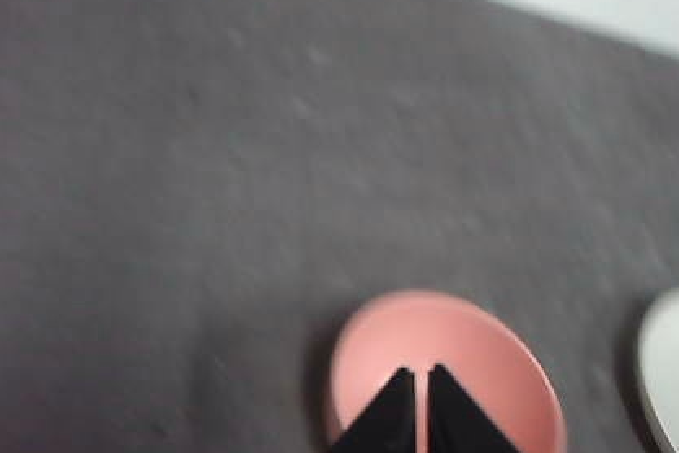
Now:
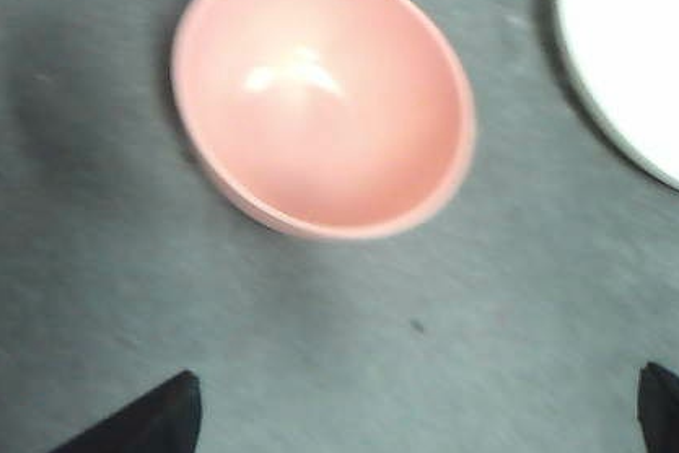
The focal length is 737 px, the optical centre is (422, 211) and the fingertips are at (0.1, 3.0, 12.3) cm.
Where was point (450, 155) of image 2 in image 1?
out of view
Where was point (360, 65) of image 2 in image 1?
[478, 386]
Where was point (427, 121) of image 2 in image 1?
[527, 438]
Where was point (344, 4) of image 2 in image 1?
[469, 336]
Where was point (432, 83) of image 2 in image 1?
[534, 409]
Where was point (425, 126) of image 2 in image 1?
[525, 442]
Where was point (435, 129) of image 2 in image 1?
[532, 446]
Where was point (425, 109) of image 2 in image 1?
[527, 429]
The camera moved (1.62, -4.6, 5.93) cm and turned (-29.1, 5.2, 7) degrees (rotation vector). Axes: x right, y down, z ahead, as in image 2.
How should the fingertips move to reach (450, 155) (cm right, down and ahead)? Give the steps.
In image 1: out of view, so can't triangulate
Depth ≈ 32.1 cm
Right of the camera = (x - centre x) × depth / focal length = (450 - 422) × 32.1 / 737 = 1.2 cm
Down from the camera = (y - centre y) × depth / focal length = (155 - 211) × 32.1 / 737 = -2.4 cm
Offset = (right, down, depth) - fingertips = (1.2, -2.4, 32.1) - (0.1, 3.0, 12.3) = (1.1, -5.4, 19.8) cm
Would the fingertips close on that exact spot? no
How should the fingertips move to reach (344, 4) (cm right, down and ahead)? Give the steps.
In image 1: (469, 336)
Lens distortion: small
Without the rotation = (469, 336) rotated by (29.1, -5.2, -7) degrees = (393, -52)
Parallax in y = -52 - 4 = -56 px
Pixels from centre = -52 - 211 = -263 px
Depth = (focal length × move down - pixels from centre × move ahead) / parallax = (737 × (-4.6) - (-263) × 5.93) / (-56) = (-3390.2 - (-1559.59)) / (-56) = -1830.61 / (-56) = 32.7 cm
Right of the camera = (x - centre x) × depth / focal length = (344 - 422) × 32.7 / 737 = -3.5 cm
Down from the camera = (y - centre y) × depth / focal length = (4 - 211) × 32.7 / 737 = -9.2 cm
Offset = (right, down, depth) - fingertips = (-3.5, -9.2, 32.7) - (0.1, 3.0, 12.3) = (-3.6, -12.2, 20.4) cm
Would the fingertips close on that exact spot? no
